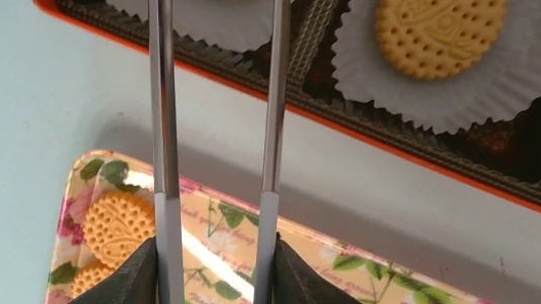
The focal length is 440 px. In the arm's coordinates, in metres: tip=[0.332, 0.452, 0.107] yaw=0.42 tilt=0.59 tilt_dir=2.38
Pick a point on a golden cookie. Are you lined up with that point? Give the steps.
Golden cookie: pixel (441, 12)
Where the gripper would land: (259, 171)
Gap right in the image ≈ 0.074 m
Gap up in the image ≈ 0.077 m
Image right, in the arm's axes = (cos(yaw), sin(yaw)) = (cos(0.42), sin(0.42)) = (0.913, 0.408)
Image up, in the arm's axes = (-sin(yaw), cos(yaw)) = (-0.408, 0.913)
Move = gap right × image right + gap up × image up = 0.074 × (0.913, 0.408) + 0.077 × (-0.408, 0.913) = (0.036, 0.100) m
Goal = tip + move = (0.332, 0.452) + (0.036, 0.100) = (0.368, 0.552) m
Length of the move = √(0.036² + 0.100²) = 0.106 m
Lined up (within 0.02 m)? 0.106 ≥ 0.02, so no
